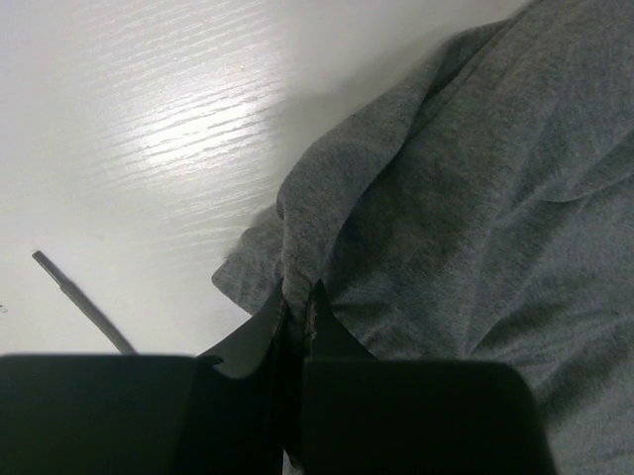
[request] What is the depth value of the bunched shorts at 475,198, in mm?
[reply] 155 millimeters.
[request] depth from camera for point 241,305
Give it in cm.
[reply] About 18.7 centimeters.
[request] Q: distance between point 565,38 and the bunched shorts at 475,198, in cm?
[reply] 6.6 centimeters or so.
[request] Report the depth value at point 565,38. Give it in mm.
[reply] 142 millimeters.
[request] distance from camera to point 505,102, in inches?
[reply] About 5.8 inches.
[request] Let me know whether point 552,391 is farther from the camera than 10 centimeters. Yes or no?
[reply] Yes
